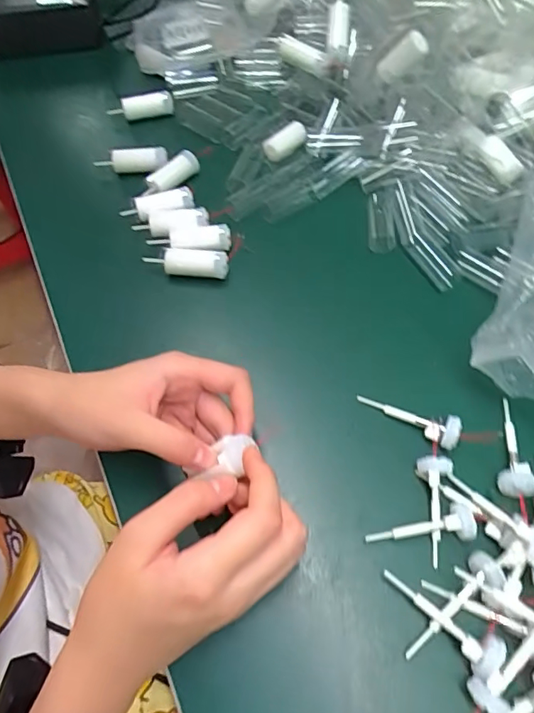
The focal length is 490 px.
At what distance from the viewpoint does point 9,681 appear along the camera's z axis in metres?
0.296

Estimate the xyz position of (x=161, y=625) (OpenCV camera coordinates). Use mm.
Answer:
(-49, 123, 224)

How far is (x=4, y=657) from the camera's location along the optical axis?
0.368 m

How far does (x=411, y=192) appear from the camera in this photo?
418 mm

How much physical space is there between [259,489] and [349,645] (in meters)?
0.135

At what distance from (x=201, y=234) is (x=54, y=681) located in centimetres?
31.3

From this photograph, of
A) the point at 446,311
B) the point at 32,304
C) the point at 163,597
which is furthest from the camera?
the point at 32,304

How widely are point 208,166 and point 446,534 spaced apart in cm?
37.2

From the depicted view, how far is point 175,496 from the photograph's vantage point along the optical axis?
0.247 m

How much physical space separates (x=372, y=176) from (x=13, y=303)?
1.161 m

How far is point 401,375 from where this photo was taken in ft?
1.467

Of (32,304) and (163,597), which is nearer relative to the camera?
(163,597)

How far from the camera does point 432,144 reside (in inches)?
17.81

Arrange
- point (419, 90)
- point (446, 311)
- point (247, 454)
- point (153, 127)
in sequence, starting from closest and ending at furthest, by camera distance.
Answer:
1. point (247, 454)
2. point (446, 311)
3. point (419, 90)
4. point (153, 127)

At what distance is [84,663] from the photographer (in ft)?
0.758

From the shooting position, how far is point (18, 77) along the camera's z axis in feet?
1.850

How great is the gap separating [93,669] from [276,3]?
64.2 centimetres

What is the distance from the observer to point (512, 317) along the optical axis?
321 mm

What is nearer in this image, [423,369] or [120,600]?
[120,600]

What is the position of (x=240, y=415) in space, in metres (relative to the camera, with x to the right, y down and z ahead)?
(-0.015, 0.035, 0.290)

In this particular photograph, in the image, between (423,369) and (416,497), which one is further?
(423,369)

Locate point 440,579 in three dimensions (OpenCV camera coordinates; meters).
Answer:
(0.100, 0.129, 0.284)

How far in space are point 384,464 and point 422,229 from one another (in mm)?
204
